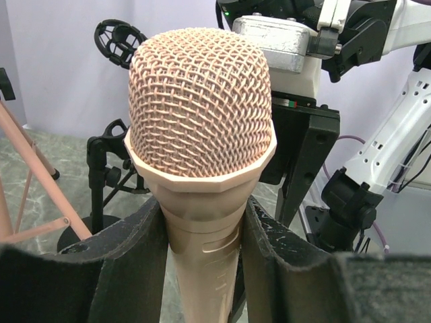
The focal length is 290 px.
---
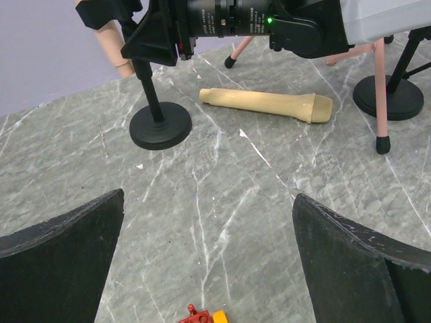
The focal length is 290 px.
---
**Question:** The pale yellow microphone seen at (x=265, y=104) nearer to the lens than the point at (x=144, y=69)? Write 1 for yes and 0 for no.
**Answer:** 0

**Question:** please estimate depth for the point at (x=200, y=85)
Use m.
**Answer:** ~0.599 meters

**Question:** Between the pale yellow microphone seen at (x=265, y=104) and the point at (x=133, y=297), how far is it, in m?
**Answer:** ~0.354 meters

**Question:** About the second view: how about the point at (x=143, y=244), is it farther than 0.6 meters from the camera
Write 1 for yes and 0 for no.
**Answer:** 0

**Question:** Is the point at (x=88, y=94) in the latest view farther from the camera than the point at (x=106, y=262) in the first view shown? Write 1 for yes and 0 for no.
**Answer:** 1

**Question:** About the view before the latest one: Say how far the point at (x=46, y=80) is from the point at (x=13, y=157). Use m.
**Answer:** ~0.217 meters

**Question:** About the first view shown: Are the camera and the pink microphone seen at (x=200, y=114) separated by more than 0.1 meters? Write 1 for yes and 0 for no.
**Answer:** 0

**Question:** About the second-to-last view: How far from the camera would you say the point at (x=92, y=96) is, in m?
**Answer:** ~0.738 meters

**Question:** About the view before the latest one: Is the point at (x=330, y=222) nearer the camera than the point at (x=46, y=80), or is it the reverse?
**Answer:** The point at (x=330, y=222)

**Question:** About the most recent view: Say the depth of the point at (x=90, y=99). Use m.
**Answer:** ~0.599 meters

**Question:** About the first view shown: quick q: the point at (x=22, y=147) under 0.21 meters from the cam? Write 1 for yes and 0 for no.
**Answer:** 0

